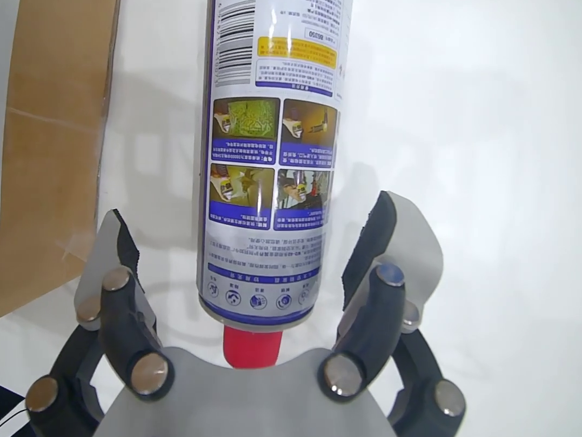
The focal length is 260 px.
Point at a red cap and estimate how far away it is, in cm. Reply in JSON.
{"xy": [251, 344], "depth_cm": 13.6}
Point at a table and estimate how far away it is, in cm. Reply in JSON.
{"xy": [486, 117], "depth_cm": 13.8}
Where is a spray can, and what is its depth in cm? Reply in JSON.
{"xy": [273, 117], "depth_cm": 9.9}
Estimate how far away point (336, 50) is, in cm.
10.2
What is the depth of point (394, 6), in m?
0.141
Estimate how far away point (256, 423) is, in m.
0.052
